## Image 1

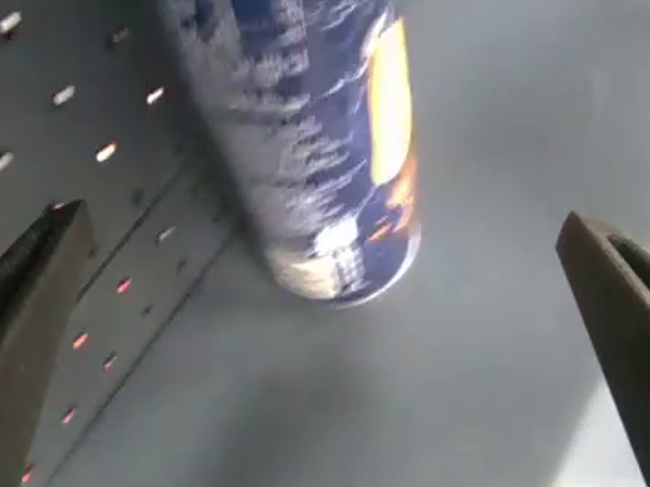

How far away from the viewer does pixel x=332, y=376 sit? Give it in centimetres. 22.9
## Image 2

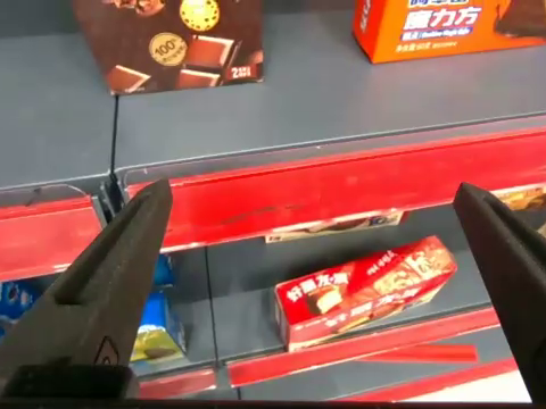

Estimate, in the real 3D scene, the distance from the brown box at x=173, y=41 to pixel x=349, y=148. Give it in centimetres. 11.0
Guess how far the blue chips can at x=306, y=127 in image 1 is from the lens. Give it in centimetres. 15.8
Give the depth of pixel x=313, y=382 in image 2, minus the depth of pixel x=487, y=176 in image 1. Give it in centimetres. 37.0
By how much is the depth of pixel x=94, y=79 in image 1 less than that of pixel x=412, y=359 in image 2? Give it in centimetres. 48.0
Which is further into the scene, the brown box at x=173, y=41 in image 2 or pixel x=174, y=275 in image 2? pixel x=174, y=275 in image 2
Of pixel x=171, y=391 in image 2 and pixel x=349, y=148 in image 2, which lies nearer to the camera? pixel x=349, y=148 in image 2
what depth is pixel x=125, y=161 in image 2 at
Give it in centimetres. 19.3
